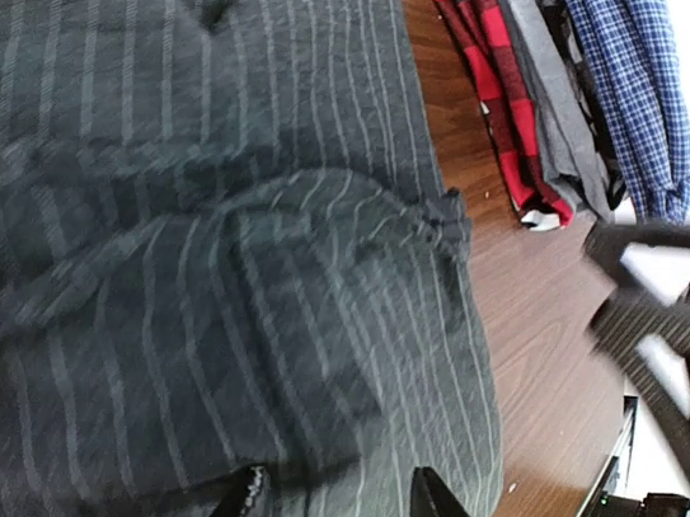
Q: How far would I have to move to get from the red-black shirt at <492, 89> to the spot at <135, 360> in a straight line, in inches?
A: Just about 10.3 inches.
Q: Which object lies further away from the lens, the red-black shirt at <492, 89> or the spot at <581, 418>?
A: The spot at <581, 418> sits farther back.
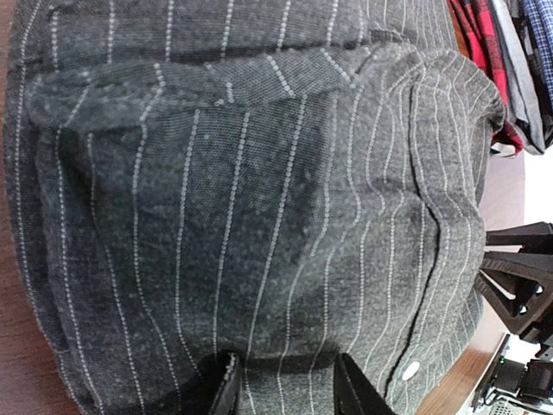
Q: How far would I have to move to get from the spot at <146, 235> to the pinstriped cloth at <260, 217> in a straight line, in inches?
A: Just about 1.2 inches.
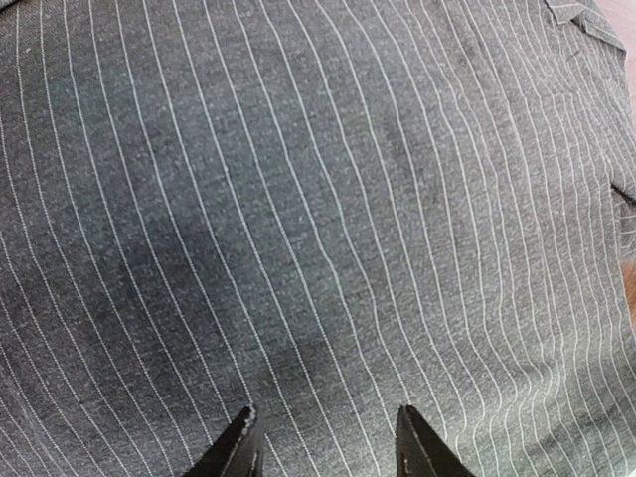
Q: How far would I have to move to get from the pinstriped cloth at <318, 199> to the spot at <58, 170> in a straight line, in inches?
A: Just about 3.9 inches.
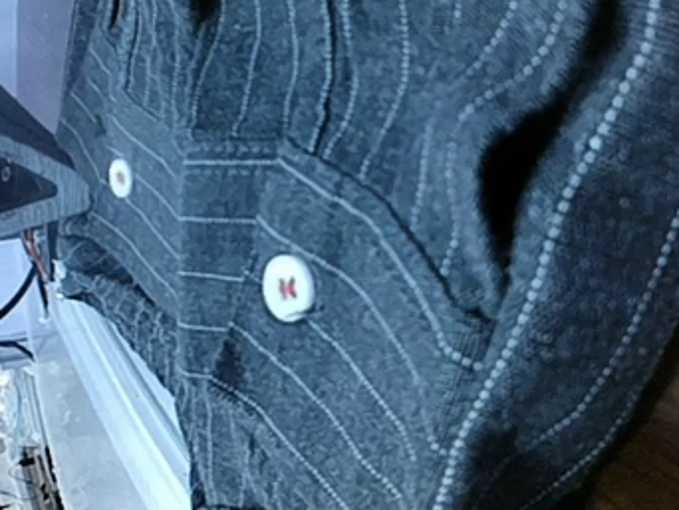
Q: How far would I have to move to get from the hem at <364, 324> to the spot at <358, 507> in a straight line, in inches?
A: Just about 1.3 inches.
